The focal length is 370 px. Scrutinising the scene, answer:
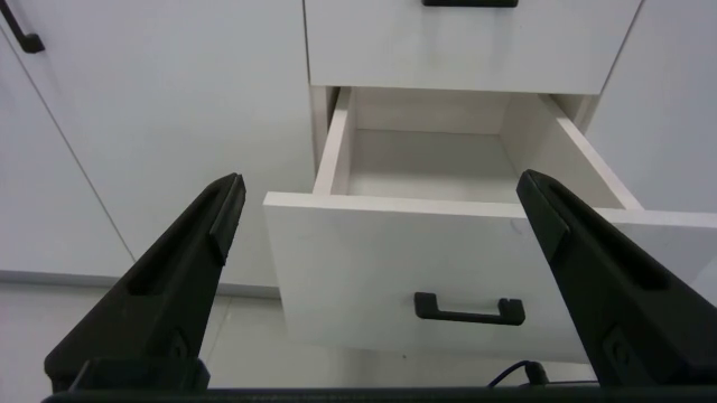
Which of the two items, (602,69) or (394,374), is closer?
(602,69)

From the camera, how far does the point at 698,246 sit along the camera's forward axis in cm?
28.5

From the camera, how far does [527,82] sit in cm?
47.0

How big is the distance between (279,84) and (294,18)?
8.3cm

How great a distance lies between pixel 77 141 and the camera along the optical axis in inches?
21.77

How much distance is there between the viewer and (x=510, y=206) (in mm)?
286

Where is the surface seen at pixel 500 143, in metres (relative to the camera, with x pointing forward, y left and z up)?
(0.673, -0.256, 0.121)

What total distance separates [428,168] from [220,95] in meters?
0.34

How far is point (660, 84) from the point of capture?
0.47 meters

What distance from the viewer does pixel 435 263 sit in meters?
0.32

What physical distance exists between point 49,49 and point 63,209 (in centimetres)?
28.0

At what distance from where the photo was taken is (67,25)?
1.497 ft

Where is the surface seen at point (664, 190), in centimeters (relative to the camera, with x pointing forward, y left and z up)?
(55.8, -45.9, 3.0)

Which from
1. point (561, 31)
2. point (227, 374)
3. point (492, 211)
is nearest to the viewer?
point (492, 211)

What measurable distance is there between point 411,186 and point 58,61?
51.4cm

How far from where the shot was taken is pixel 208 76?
0.48 m

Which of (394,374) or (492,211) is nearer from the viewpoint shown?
(492,211)

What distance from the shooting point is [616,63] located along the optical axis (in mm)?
452

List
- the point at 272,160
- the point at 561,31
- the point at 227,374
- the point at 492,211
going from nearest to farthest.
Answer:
the point at 492,211
the point at 561,31
the point at 272,160
the point at 227,374

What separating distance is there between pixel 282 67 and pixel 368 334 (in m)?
0.34

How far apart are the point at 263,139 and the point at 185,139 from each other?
0.382ft

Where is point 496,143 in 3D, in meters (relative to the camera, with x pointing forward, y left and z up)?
(0.672, -0.250, 0.120)

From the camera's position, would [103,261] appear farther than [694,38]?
Yes
